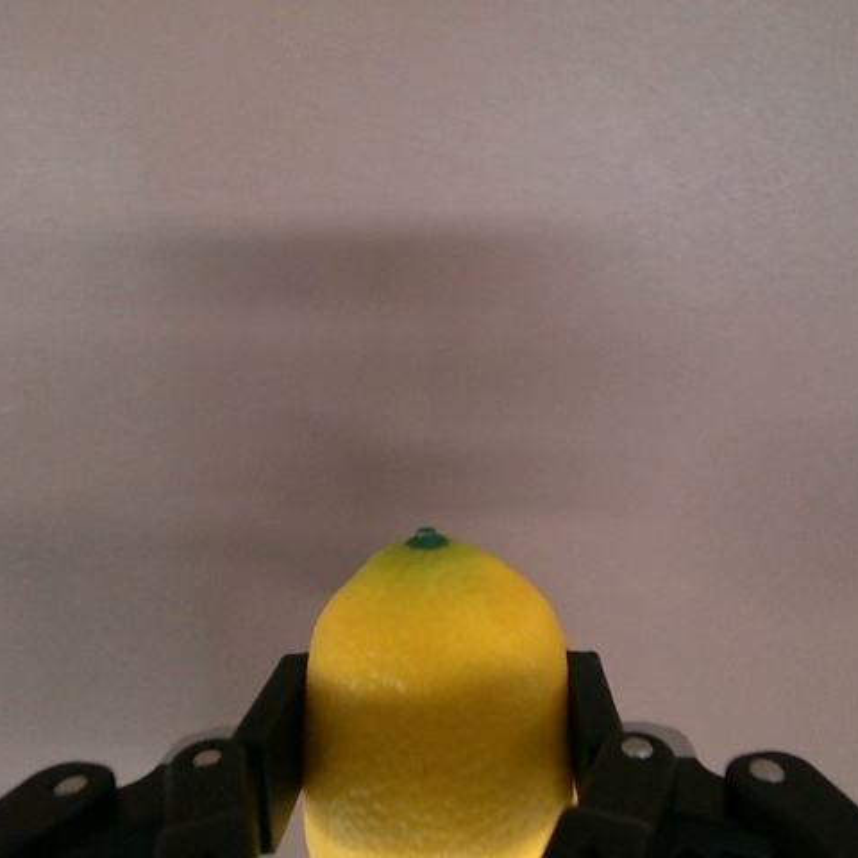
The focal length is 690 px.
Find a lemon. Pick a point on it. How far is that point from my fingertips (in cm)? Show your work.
Where the fingertips would meet: pixel (439, 683), depth ≈ 16.4 cm
Lemon: pixel (438, 662), depth ≈ 12.4 cm
Ahead = object depth - fingertip depth = 12.4 - 16.4 = -4.0 cm
Right of the fingertips ≈ 0.2 cm
Down from the fingertips ≈ -1.8 cm
Total distance = sqrt(ahead^2 + right^2 + down^2) = sqrt((-4.0)^2 + 0.2^2 + (-1.8)^2) = 4.4 cm
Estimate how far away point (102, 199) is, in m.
0.283
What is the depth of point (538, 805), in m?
0.125
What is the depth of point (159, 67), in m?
0.266
